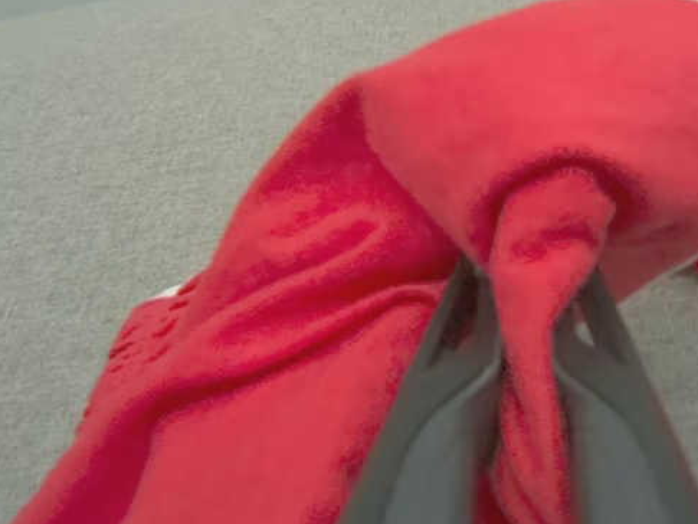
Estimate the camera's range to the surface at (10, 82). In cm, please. 35.9 cm
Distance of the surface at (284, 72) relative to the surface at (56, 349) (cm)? 13.7 cm
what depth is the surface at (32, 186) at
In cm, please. 29.1 cm
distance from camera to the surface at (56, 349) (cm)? 23.4 cm
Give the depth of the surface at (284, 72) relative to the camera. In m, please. 0.302 m
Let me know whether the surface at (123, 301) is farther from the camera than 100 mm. Yes
